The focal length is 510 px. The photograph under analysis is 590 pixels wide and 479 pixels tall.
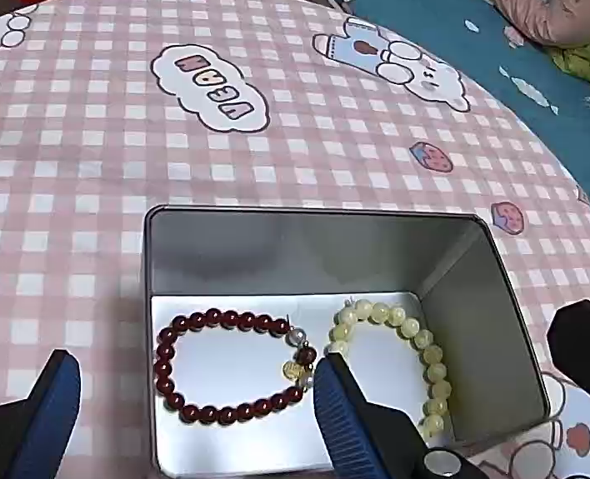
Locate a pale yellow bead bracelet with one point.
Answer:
(426, 342)

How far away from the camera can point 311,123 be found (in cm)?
32.8

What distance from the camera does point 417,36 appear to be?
3.439 ft

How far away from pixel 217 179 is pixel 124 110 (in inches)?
2.99

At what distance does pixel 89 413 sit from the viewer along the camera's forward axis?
187mm

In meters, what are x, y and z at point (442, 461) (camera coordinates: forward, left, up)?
(0.081, -0.027, -0.038)

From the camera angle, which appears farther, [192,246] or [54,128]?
[54,128]

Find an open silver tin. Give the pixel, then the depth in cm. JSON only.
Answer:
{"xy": [172, 253], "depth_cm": 19.6}

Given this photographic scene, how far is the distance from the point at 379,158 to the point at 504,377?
172mm

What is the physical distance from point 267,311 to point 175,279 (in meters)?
0.048

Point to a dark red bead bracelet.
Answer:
(188,405)

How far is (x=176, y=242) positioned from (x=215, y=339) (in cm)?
5.4

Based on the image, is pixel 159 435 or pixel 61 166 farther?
pixel 61 166

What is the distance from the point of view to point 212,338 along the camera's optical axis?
0.726 feet

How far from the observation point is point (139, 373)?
0.670 ft

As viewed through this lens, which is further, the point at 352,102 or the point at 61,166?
the point at 352,102

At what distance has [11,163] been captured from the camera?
24.6cm

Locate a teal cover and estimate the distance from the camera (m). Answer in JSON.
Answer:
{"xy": [572, 95], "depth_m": 1.147}

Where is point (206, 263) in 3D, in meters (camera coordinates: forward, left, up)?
(0.207, 0.036, -0.010)

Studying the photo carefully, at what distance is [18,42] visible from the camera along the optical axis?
305mm

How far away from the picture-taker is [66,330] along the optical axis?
20.5 cm
